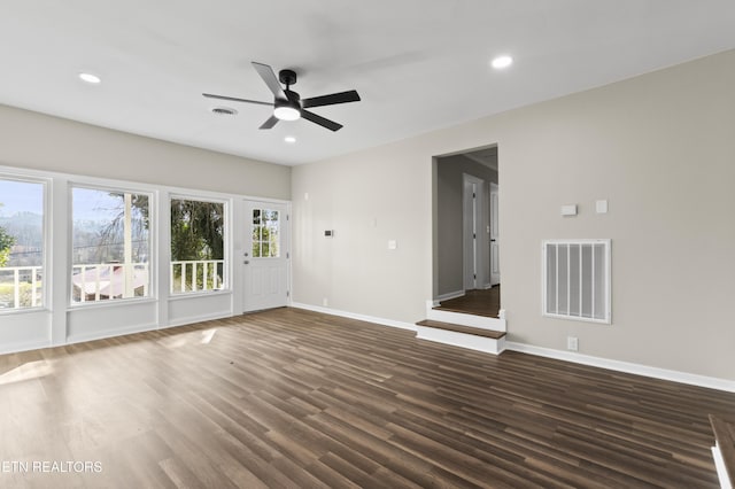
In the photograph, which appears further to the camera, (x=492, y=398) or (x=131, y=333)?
(x=131, y=333)

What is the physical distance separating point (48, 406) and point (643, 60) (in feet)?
18.9

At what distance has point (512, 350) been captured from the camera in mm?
3969

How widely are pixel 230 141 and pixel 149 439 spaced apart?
430 cm

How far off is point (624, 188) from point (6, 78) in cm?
615

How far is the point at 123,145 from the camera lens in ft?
15.8

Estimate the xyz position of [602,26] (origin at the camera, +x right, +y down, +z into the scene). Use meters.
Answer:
(1.77, -1.64, 2.53)

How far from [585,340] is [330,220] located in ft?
14.0

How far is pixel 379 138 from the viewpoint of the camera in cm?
511

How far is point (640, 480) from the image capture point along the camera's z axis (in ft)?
5.93

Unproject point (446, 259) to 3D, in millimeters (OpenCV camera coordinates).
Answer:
(1298, 256, 5562)

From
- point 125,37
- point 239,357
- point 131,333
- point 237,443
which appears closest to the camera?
point 237,443

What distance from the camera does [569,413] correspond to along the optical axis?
2.51 metres

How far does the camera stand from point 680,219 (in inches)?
121

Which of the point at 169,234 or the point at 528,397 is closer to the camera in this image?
the point at 528,397

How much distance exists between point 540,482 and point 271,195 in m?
6.03

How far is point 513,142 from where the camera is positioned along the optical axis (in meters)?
4.05

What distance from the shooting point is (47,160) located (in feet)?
13.8

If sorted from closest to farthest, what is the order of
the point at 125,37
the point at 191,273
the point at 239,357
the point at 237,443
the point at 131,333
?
the point at 237,443, the point at 125,37, the point at 239,357, the point at 131,333, the point at 191,273

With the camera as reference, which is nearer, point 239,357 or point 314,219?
point 239,357

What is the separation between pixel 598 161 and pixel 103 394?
514 cm

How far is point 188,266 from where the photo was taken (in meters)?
5.79

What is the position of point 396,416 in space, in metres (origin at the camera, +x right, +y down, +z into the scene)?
(0.22, 1.27, 2.49)
